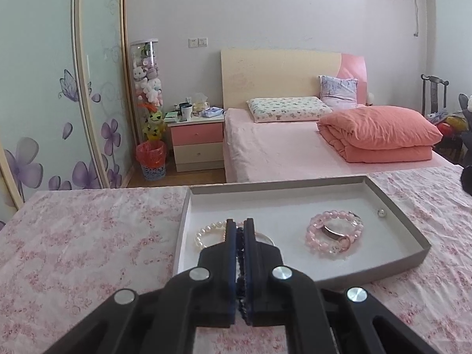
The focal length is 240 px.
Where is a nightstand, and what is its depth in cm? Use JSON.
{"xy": [197, 140], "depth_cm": 199.7}
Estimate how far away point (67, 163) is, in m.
1.09
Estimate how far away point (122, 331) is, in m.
0.05
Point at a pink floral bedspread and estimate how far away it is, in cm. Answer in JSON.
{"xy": [70, 248], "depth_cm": 29.5}
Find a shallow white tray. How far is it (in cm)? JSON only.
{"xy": [389, 247], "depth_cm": 28.8}
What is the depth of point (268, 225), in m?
0.35
